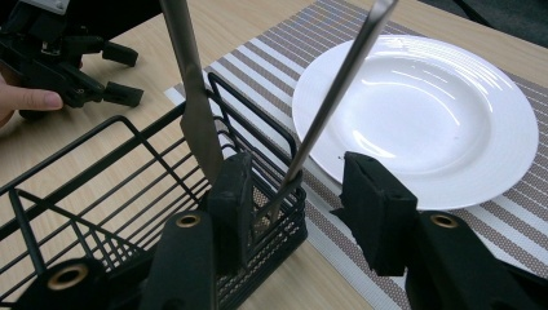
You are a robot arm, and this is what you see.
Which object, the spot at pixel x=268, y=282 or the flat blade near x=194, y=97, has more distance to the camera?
The spot at pixel x=268, y=282

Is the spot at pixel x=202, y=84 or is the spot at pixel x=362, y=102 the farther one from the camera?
The spot at pixel x=362, y=102

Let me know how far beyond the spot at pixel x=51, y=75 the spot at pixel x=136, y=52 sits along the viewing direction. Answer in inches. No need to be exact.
4 inches

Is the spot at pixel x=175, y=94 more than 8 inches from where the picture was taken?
Yes

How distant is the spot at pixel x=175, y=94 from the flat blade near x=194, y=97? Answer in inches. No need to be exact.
9 inches

